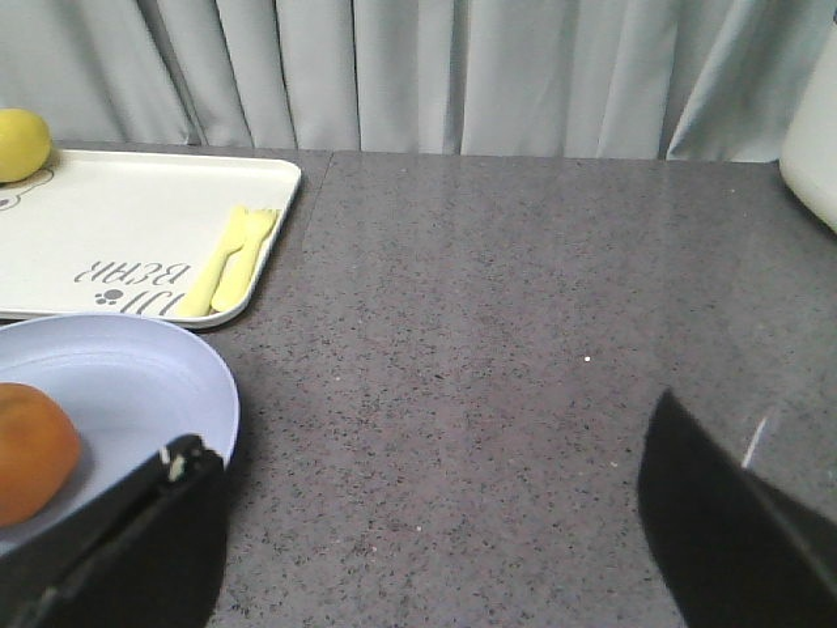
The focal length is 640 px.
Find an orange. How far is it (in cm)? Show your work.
Position in the image: (39, 437)
Endpoints: (40, 390), (40, 509)
Apparent size = 509 - 390 = 119 px
True size ≈ 6.1 cm
Depth = focal length · true size / apparent size = 640 · 6.1 / 119 = 32.8 cm
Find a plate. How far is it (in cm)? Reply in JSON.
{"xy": [137, 382], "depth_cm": 41.7}
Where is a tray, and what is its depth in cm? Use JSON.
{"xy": [109, 232], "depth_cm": 56.9}
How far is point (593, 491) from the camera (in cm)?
36.4
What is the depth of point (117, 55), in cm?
67.5
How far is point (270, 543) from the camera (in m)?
0.335
